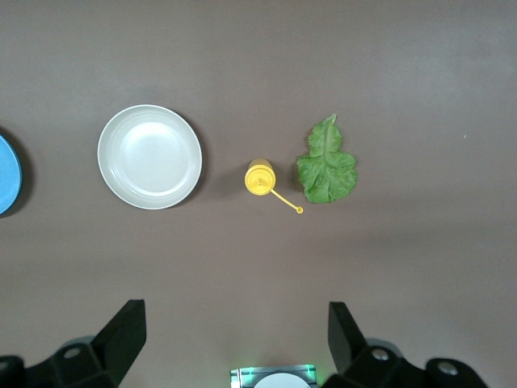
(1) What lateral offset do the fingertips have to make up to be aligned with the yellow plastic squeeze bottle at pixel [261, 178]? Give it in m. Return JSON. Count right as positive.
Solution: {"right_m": 0.015}
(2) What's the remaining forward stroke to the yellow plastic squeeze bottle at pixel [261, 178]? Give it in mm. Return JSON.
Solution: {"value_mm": 313}
